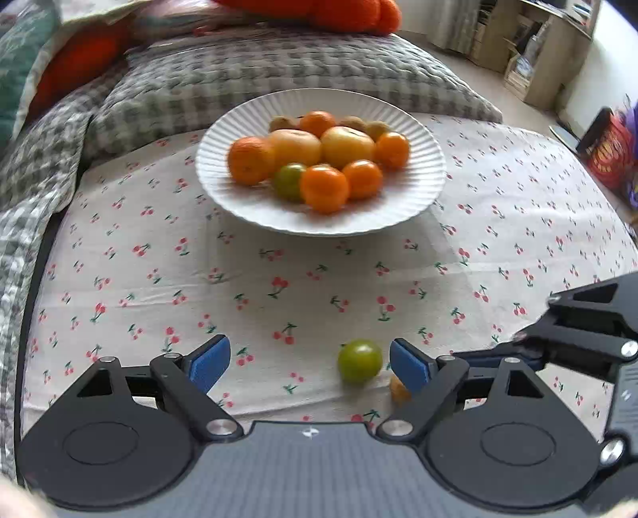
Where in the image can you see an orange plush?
[342, 12]

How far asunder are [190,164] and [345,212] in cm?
17.6

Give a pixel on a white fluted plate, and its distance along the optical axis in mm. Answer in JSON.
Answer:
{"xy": [414, 187], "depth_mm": 220}

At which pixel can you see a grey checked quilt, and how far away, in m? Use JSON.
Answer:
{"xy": [247, 80], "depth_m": 0.290}

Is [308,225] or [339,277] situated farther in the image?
[339,277]

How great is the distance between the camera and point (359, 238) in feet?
0.766

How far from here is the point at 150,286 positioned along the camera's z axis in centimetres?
21.0

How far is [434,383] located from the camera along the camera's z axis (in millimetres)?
81

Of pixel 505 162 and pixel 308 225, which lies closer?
pixel 308 225

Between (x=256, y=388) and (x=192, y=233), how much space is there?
0.453ft

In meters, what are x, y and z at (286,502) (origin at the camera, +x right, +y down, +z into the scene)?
(-0.003, 0.035, 0.036)

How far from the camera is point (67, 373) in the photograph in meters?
0.167

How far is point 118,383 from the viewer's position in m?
0.070

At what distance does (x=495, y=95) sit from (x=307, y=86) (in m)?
1.656

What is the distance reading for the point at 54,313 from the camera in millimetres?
192

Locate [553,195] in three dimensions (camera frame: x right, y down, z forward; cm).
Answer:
(32.3, -10.3, 28.4)

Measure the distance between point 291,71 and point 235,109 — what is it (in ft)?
0.329

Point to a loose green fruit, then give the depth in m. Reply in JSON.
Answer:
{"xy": [359, 360], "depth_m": 0.164}

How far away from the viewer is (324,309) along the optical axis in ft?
0.667

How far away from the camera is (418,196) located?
0.684ft

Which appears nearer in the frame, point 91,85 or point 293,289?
point 293,289
